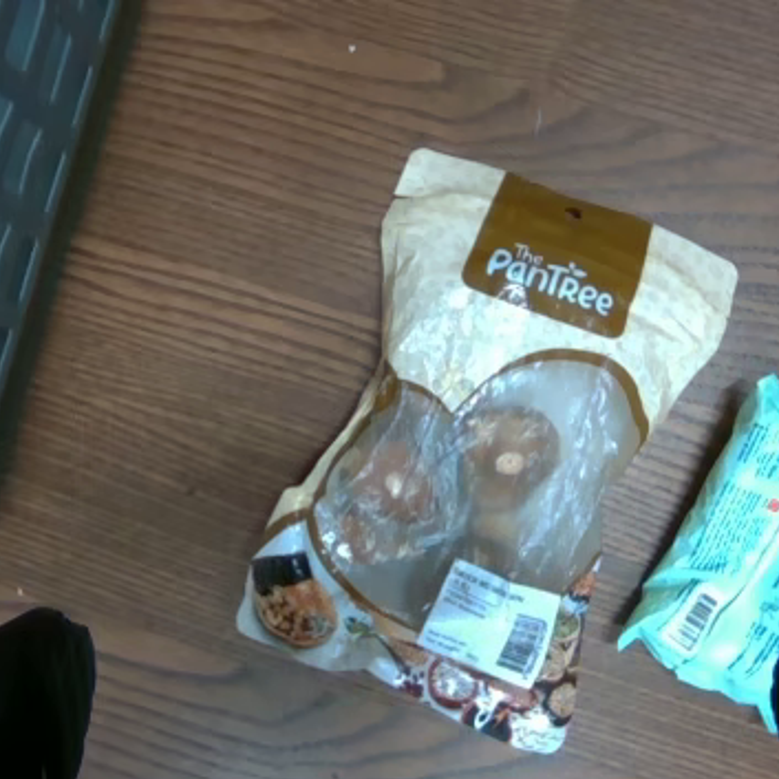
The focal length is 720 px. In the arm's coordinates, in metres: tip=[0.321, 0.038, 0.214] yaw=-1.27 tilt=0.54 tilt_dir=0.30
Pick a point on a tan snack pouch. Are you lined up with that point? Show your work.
Tan snack pouch: pixel (420, 574)
Spot straight below the gripper: (424, 523)
Gap right in the picture ~ -0.001 m
Gap up in the picture ~ -0.020 m
Picture right, in the arm's axes = (cos(yaw), sin(yaw)) = (cos(-1.27), sin(-1.27)) = (0.296, -0.955)
Picture up, in the arm's axes = (-sin(yaw), cos(yaw)) = (0.955, 0.296)
Move = gap right * picture right + gap up * picture up = -0.001 * (0.296, -0.955) + (-0.020) * (0.955, 0.296) = (-0.019, -0.005) m
Target = tip + move = (0.321, 0.038) + (-0.019, -0.005) = (0.302, 0.033) m
Length of the move = sqrt((-0.019)**2 + (-0.005)**2) = 0.01965 m
Lined up (within 0.02 m)? 0.01965 < 0.02, so yes
